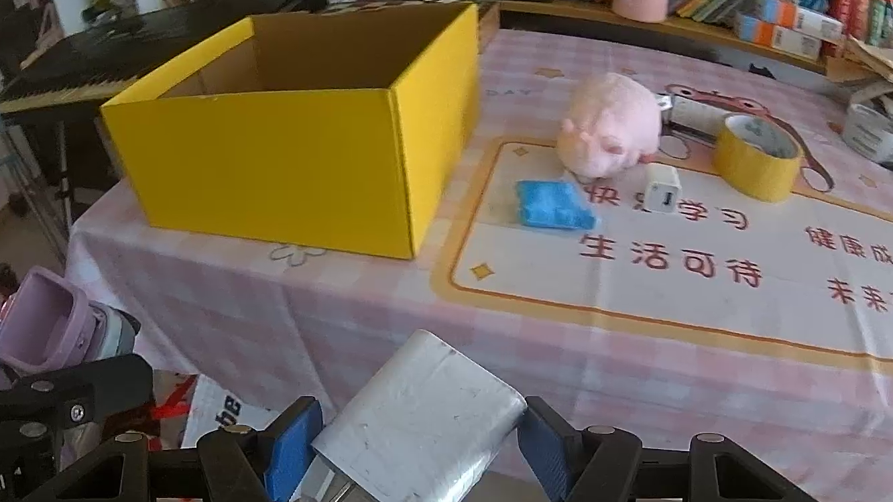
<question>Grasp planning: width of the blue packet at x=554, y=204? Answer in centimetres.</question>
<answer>roughly 3.5 cm</answer>
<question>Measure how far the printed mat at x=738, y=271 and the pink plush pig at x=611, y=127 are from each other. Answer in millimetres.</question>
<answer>roughly 136 mm</answer>
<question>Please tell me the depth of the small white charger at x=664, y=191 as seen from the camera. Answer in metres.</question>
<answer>roughly 0.327 m</answer>
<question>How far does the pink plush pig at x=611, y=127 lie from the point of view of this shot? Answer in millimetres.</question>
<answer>roughly 329 mm</answer>
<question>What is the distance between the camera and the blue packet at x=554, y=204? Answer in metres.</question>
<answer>roughly 0.325 m</answer>
